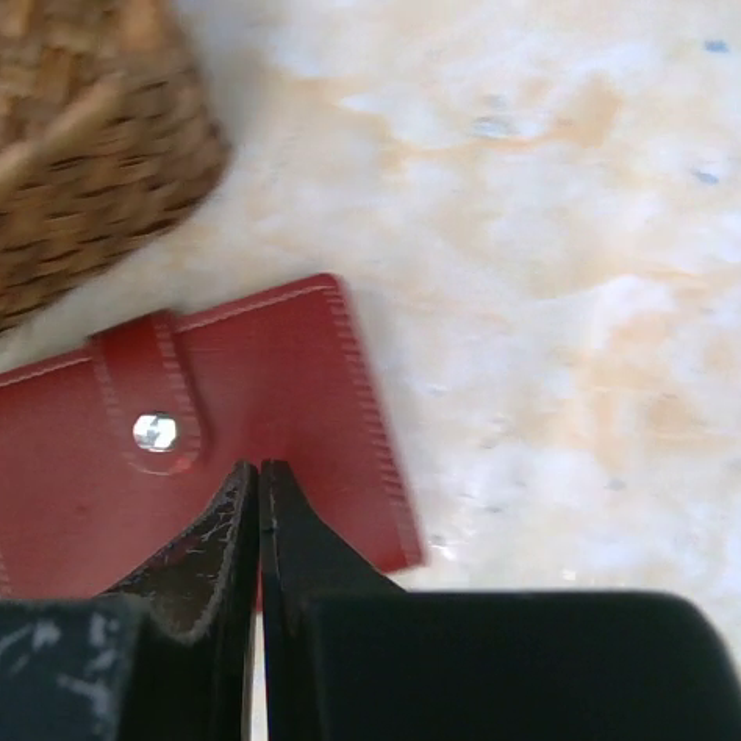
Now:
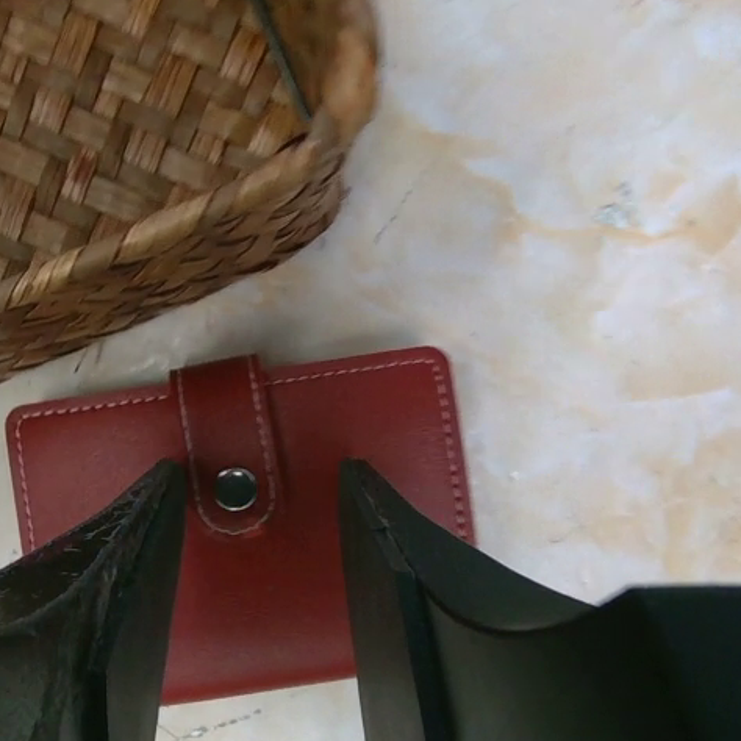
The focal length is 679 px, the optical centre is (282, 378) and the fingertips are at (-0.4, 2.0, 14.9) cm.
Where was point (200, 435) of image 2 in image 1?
[118, 387]
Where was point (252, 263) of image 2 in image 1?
[142, 222]
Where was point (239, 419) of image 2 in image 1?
[153, 368]
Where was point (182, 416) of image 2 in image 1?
[100, 373]
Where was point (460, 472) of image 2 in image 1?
[369, 389]
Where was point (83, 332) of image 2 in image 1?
out of view
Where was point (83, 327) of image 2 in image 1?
out of view
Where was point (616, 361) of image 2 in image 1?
[516, 266]
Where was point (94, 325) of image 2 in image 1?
[1, 299]
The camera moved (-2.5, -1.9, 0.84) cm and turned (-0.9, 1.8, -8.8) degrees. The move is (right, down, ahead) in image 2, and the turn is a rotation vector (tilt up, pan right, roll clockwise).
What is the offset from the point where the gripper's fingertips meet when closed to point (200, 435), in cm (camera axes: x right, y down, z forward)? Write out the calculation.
Same point in image 1: (118, 387)
Lens distortion: small
Without the rotation = (118, 387) rotated by (0.9, -1.8, 8.8) degrees = (97, 349)
Disparity in x = 97 − 200 = -103 px
Pixels from centre = 97 − 282 = -185 px
Depth = (focal length × move right − pixels from centre × move ahead) ÷ disparity = (679 × (-2.5) − (-185) × 0.84) ÷ (-103) = (-1697.5 − (-155.4)) ÷ (-103) = -1542.1 ÷ (-103) = 15.0 cm
Right of the camera = (x − centre x) × depth ÷ focal length = (200 − 282) × 15.0 ÷ 679 = -1.8 cm
Down from the camera = (y − centre y) × depth ÷ focal length = (435 − 378) × 15.0 ÷ 679 = 1.3 cm
From the fingertips = (right, down, depth) − fingertips = (-1.8, 1.3, 15.0) − (-0.4, 2.0, 14.9) = (-1.4, -0.7, 0.1) cm
If I closed now, would that point be between the fingertips? maybe
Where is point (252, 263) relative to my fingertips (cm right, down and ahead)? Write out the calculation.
Same point in image 1: (142, 222)
Lens distortion: small
Without the rotation = (142, 222) rotated by (0.9, -1.8, 8.8) degrees = (146, 188)
Disparity in x = 146 − 252 = -106 px
Pixels from centre = 146 − 282 = -136 px
Depth = (focal length × move right − pixels from centre × move ahead) ÷ disparity = (679 × (-2.5) − (-136) × 0.84) ÷ (-106) = (-1697.5 − (-114.24)) ÷ (-106) = -1583.26 ÷ (-106) = 14.9 cm
Right of the camera = (x − centre x) × depth ÷ focal length = (252 − 282) × 14.9 ÷ 679 = -0.7 cm
Down from the camera = (y − centre y) × depth ÷ focal length = (263 − 378) × 14.9 ÷ 679 = -2.5 cm
From the fingertips = (right, down, depth) − fingertips = (-0.7, -2.5, 14.9) − (-0.4, 2.0, 14.9) = (-0.3, -4.5, 0.0) cm
If I closed now, would that point be between the fingertips? no
